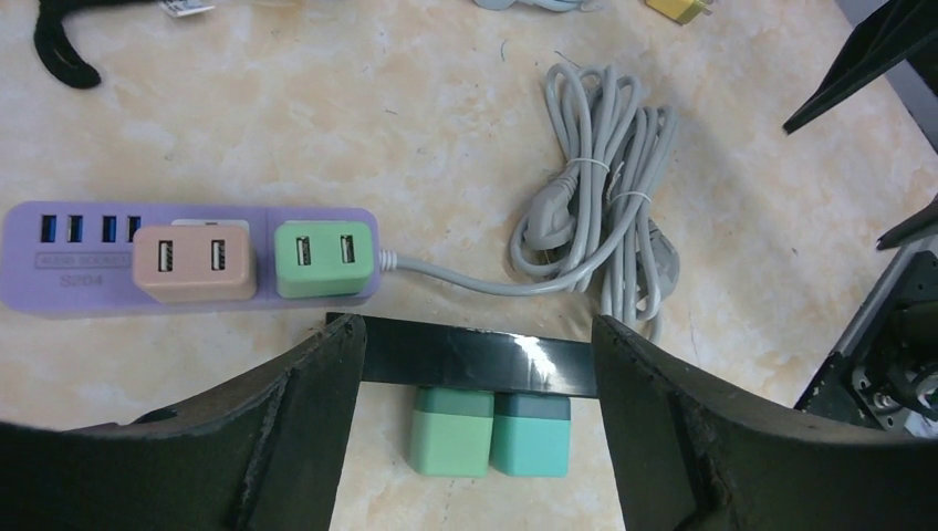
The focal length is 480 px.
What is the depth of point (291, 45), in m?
0.292
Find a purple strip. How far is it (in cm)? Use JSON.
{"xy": [68, 260], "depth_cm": 20.5}
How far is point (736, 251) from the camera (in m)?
0.393
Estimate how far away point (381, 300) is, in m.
0.281
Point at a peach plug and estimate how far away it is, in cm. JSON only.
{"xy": [194, 264], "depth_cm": 18.3}
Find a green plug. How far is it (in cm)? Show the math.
Location: (323, 258)
Endpoints: (274, 258), (375, 258)
Size in pixels = 375 − 274 = 101 px
True size ≈ 4.0 cm
Depth = focal length × true size / size in pixels = 480 × 4.0 / 101 = 19.0 cm
